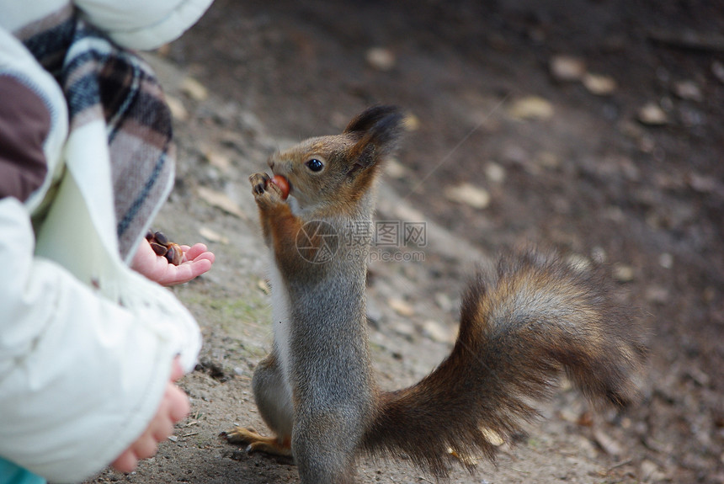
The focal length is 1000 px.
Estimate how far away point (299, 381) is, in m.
0.775
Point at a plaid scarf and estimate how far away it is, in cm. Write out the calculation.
Pixel: (116, 105)
Endpoints: (63, 9), (157, 211)
Apparent size = √((157 − 63)² + (211 − 9)²) = 223 px
Real size ≈ 13.0 cm
Distance from the camera = focal length × real size ÷ apparent size = 1000 × 13.0 ÷ 223 = 58.3 cm
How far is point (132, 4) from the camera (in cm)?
56.2
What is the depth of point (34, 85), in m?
0.543
